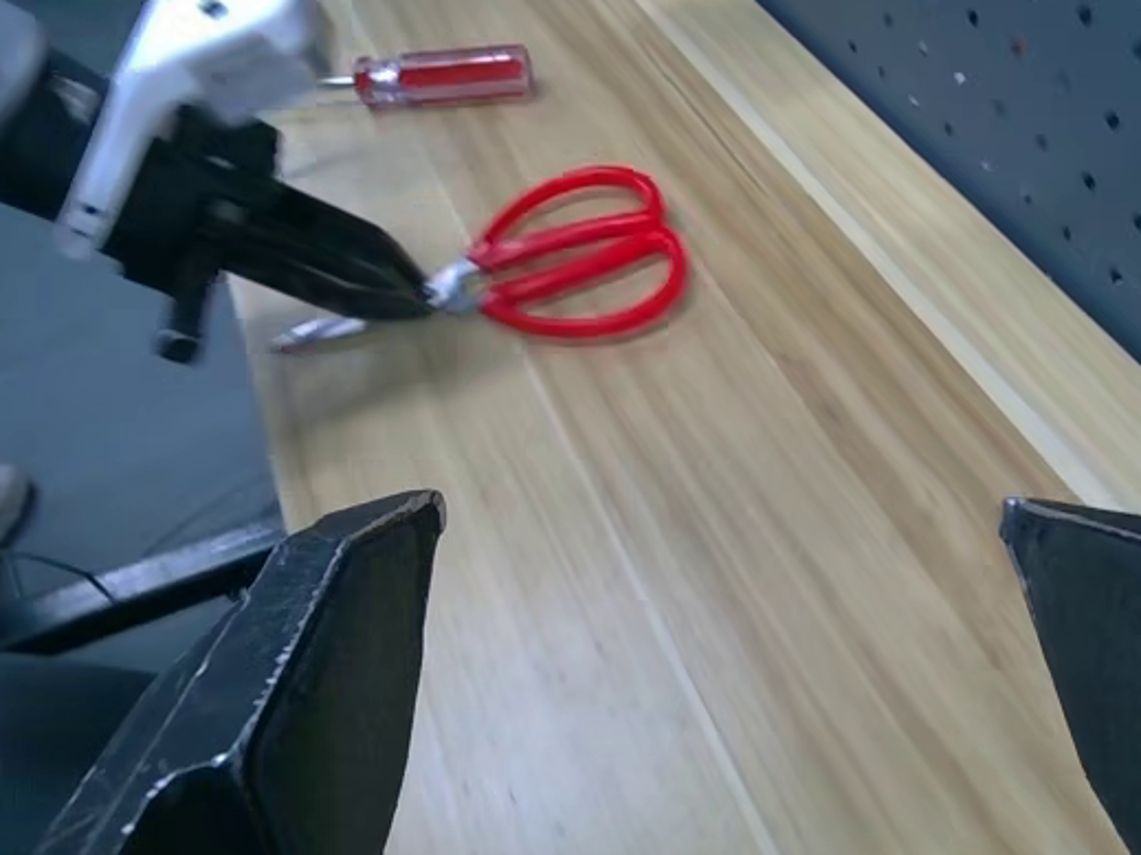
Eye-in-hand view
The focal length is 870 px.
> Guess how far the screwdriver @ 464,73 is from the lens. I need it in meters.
0.411 meters, roughly.
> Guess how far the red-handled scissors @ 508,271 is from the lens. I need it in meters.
0.356 meters, roughly.
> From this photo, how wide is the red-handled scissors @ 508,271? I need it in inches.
Approximately 3.6 inches.
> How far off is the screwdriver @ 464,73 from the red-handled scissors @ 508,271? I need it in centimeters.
They're about 12.1 centimeters apart.
